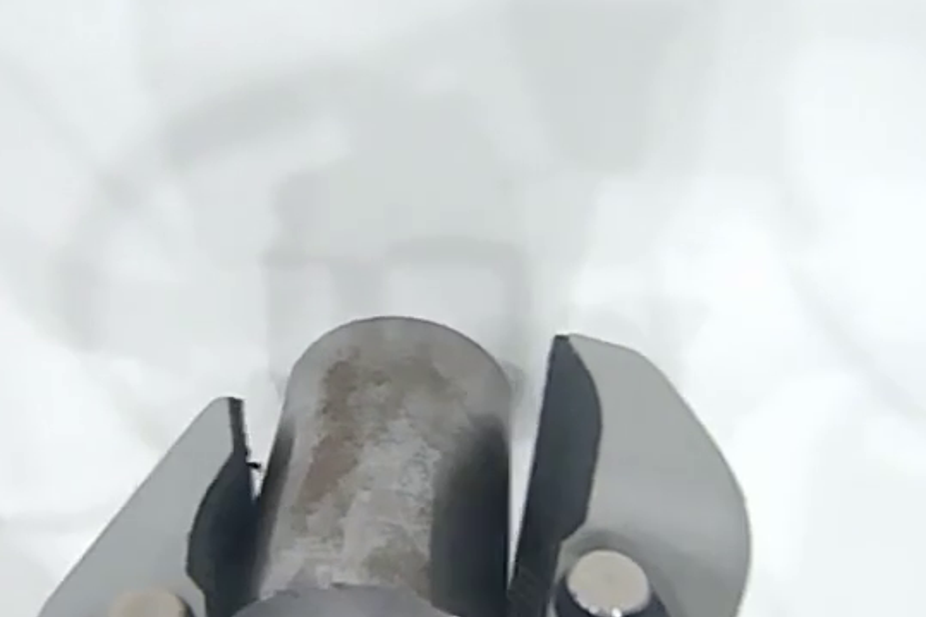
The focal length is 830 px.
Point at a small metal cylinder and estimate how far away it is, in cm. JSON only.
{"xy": [375, 612], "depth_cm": 9.5}
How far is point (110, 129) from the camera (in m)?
0.11
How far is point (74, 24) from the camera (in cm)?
9.7
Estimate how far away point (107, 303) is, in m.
0.13
